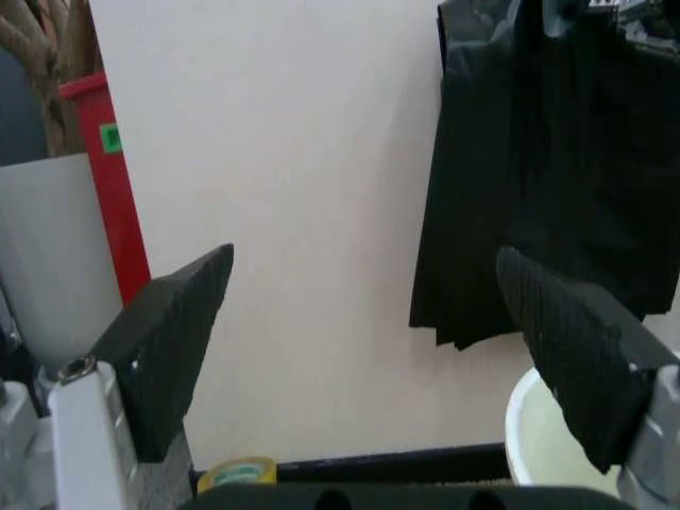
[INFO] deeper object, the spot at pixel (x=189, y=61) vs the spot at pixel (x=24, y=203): The spot at pixel (x=24, y=203)
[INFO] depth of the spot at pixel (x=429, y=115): 18.8in
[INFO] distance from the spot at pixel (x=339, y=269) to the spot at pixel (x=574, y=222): 12.6in
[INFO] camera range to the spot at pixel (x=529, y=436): 12.8in
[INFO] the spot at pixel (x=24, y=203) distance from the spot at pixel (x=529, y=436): 37.0in
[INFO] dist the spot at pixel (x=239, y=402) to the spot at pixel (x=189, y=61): 16.2in
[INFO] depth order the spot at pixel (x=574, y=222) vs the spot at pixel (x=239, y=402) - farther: The spot at pixel (x=239, y=402)
